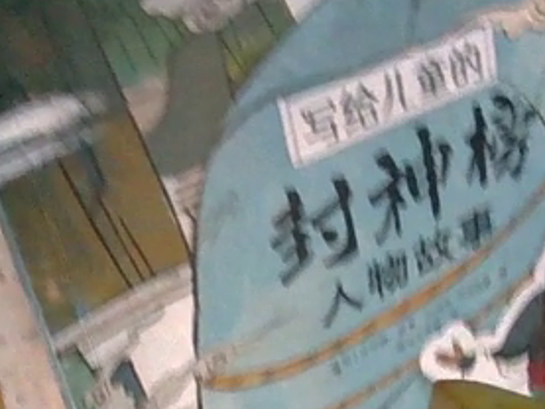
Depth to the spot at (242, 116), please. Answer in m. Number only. 0.147
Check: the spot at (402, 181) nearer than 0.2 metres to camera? Yes
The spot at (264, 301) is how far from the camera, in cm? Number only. 16.2
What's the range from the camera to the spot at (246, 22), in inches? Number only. 5.6
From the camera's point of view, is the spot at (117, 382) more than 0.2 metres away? No
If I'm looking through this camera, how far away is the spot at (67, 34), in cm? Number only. 12.4
